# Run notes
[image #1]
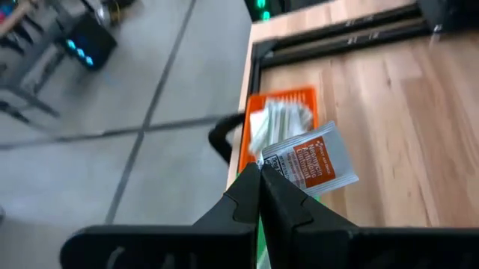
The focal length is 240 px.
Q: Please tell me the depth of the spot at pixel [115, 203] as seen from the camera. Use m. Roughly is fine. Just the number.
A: 1.7
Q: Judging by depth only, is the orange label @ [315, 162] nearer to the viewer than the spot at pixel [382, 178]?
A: yes
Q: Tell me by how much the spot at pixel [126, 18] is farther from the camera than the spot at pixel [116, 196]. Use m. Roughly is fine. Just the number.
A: 1.8
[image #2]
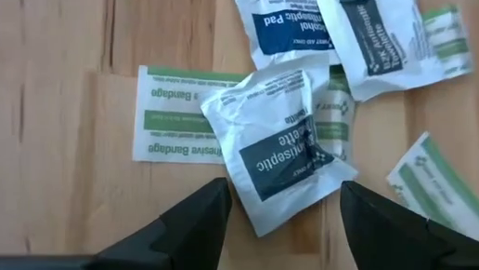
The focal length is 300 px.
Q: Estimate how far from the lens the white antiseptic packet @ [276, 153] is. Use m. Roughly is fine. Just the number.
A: 0.1
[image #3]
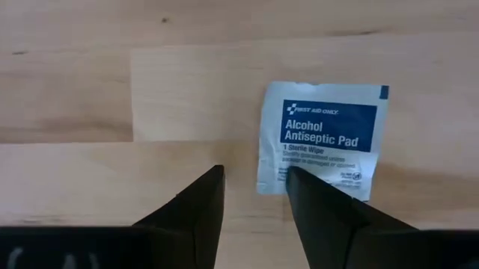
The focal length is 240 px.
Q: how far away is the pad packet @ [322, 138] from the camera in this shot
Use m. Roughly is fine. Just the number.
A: 0.1
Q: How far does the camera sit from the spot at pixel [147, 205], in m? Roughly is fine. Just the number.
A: 0.1
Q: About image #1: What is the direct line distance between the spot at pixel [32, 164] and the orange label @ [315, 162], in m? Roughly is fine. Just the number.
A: 3.1
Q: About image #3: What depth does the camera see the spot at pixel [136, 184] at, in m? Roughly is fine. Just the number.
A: 0.1
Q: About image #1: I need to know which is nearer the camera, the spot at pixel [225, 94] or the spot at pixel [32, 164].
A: spot at pixel [225, 94]
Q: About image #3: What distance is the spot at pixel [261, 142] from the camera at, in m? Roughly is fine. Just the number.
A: 0.1
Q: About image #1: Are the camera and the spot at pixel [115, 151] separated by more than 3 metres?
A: no
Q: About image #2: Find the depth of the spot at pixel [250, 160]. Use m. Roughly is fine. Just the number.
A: 0.1
